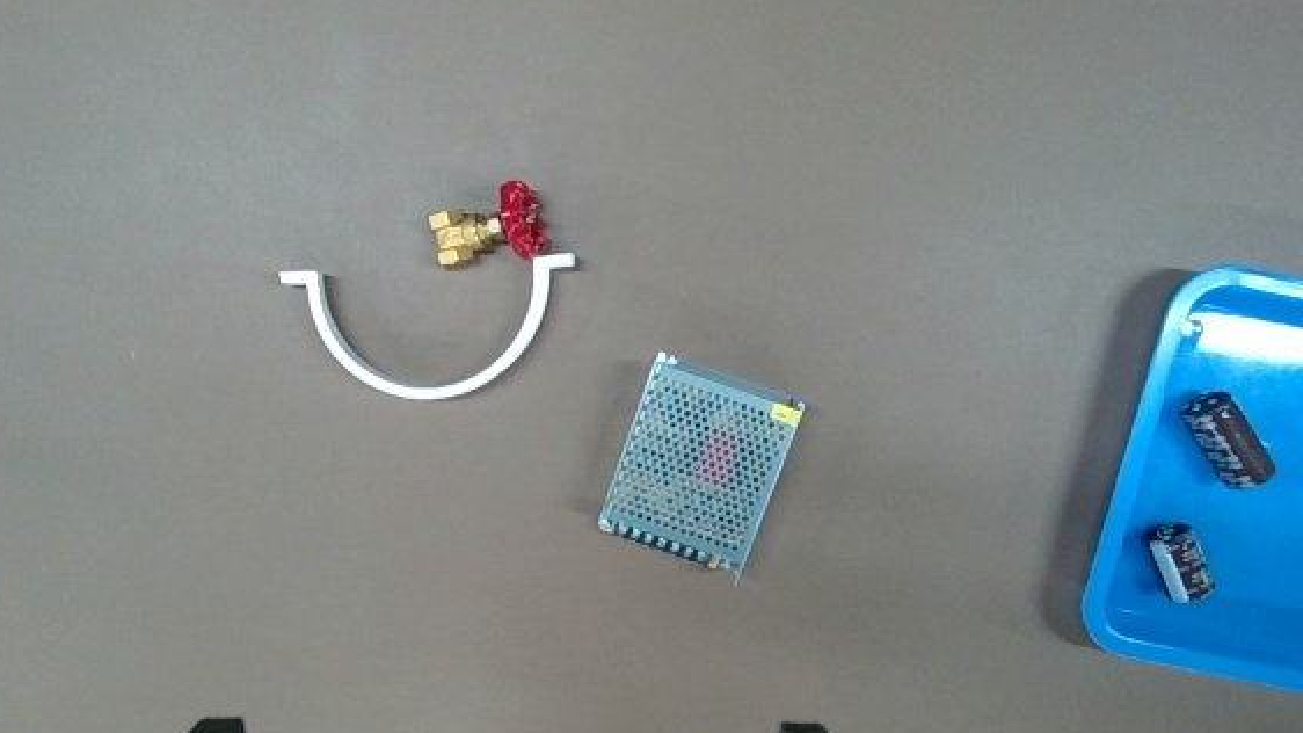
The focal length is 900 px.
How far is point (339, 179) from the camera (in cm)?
61.5
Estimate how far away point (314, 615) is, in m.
0.658
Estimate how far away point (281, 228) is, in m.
0.621
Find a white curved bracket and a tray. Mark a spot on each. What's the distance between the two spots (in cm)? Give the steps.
White curved bracket: pixel (557, 260), depth ≈ 59.0 cm
Tray: pixel (1234, 323), depth ≈ 59.2 cm
Gap in the image plane ≈ 45.2 cm
Depth gap = 59.2 − 59.0 = 0.2 cm
Straight-line distance = √(gap in the image plane² + depth gap²) = √(45.2² + 0.2²) = 45.2 cm
